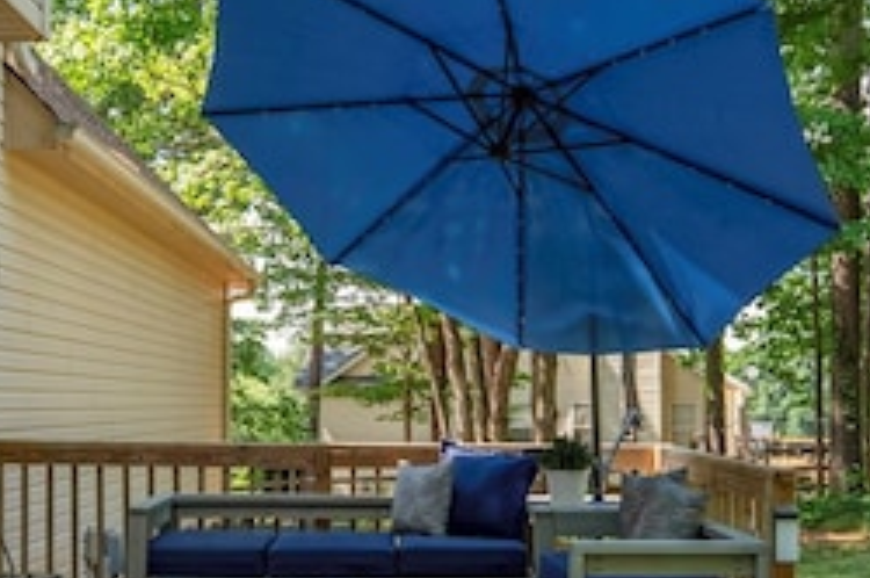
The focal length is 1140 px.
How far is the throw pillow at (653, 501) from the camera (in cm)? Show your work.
Endpoints: (619, 505), (698, 505)
Physical span ≈ 35.1 cm
Apparent span = 698 - 619 = 79 px
Distance from the camera = focal length * physical span / apparent span = 1140 * 35.1 / 79 = 506.5 cm
